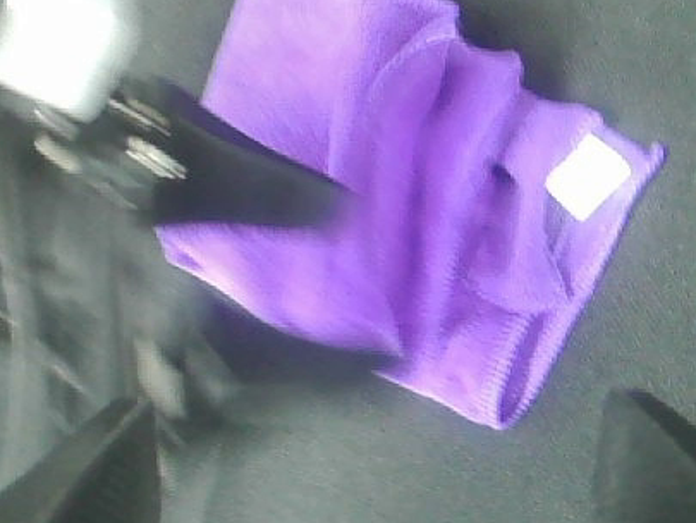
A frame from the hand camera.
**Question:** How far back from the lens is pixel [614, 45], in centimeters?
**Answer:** ~30 cm

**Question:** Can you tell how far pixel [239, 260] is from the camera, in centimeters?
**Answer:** ~35 cm

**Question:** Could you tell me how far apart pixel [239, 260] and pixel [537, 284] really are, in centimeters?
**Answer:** ~12 cm

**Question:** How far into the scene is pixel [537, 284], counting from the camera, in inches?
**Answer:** ~12 in

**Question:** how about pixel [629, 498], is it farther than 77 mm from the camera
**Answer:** yes

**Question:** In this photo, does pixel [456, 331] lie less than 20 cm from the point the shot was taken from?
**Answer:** no

